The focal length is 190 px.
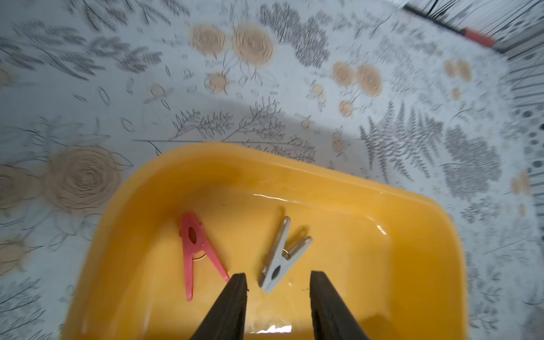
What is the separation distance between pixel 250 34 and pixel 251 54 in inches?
0.78

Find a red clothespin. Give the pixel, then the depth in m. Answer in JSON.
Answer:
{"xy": [194, 250], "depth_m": 0.137}

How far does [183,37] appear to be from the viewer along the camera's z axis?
0.163 metres

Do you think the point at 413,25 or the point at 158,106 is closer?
the point at 158,106

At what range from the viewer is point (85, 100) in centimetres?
13.6

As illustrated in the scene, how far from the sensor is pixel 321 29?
213 mm

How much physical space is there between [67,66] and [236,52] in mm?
122

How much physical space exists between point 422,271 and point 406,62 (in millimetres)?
236

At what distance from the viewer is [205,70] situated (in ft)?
0.543

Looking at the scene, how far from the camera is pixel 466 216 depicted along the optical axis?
0.813ft

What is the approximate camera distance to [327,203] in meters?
0.176

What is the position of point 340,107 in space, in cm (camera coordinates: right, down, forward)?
(7.4, -6.3, 20.7)

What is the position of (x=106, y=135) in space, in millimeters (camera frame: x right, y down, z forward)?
(-117, -23, 138)

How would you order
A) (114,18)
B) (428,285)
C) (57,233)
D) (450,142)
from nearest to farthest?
(57,233) < (114,18) < (428,285) < (450,142)

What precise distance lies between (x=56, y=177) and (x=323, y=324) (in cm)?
17.5

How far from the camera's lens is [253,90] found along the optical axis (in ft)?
0.581

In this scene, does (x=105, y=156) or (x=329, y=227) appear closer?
(x=105, y=156)

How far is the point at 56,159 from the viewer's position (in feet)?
0.417
